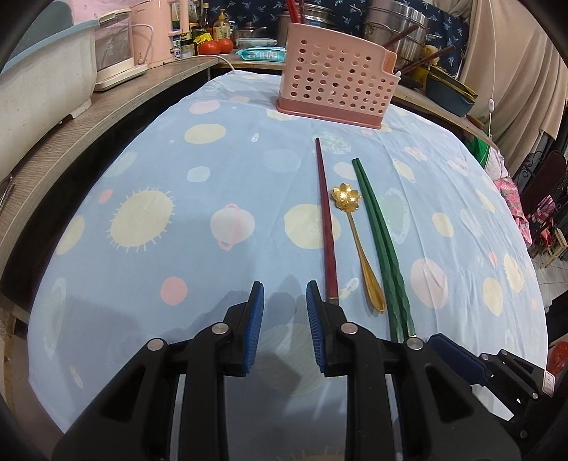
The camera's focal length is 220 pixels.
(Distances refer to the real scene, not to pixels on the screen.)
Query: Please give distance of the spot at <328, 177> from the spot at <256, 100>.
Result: It's about 208mm.
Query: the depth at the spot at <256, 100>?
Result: I'd estimate 313mm.
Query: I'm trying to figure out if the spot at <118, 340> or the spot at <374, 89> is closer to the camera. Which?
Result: The spot at <118, 340> is the nearer one.
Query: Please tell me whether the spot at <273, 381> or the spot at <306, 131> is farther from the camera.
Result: The spot at <306, 131> is more distant.
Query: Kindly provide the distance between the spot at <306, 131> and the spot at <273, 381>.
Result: Roughly 275mm in a straight line.
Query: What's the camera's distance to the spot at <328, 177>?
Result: Somewhere near 215mm.
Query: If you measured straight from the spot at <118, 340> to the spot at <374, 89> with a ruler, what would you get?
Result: My estimate is 420mm.
